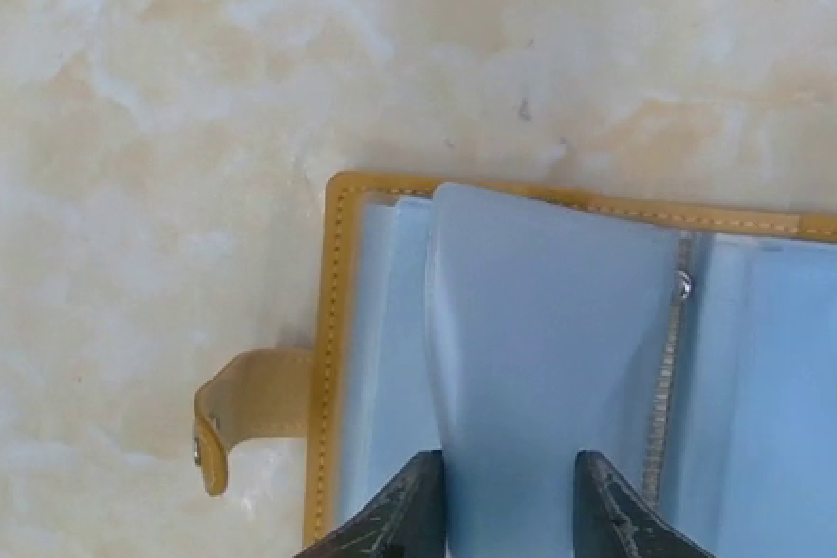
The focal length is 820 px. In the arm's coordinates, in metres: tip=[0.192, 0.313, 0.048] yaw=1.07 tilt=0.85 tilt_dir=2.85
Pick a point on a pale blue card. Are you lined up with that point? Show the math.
Pale blue card: at (543, 333)
Going straight down, the gripper lands at: (522, 459)
Error right in the picture ≈ 0.004 m
Error up in the picture ≈ 0.024 m
Picture right, in the arm's axes = (cos(yaw), sin(yaw)) = (cos(1.07), sin(1.07)) = (0.480, 0.877)
Picture up, in the arm's axes = (-sin(yaw), cos(yaw)) = (-0.877, 0.480)
Move = error right × picture right + error up × picture up = 0.004 × (0.480, 0.877) + 0.024 × (-0.877, 0.480) = (-0.019, 0.015) m
Target = tip + move = (0.192, 0.313) + (-0.019, 0.015) = (0.173, 0.328) m
Distance to move = √((-0.019)² + 0.015²) = 0.024 m
Lined up (within 0.02 m)? 0.024 ≥ 0.02, so no
